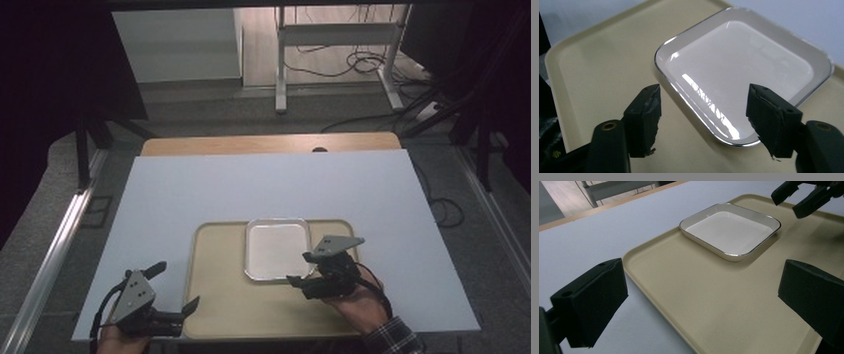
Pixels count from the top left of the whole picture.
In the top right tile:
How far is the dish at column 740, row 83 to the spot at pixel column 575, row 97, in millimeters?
199
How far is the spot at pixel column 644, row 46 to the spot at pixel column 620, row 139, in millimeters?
188
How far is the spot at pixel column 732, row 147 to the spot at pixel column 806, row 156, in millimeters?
87
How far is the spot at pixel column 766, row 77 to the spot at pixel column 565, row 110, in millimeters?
229
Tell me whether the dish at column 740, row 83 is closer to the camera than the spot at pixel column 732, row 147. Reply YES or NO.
NO
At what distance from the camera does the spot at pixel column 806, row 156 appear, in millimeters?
61
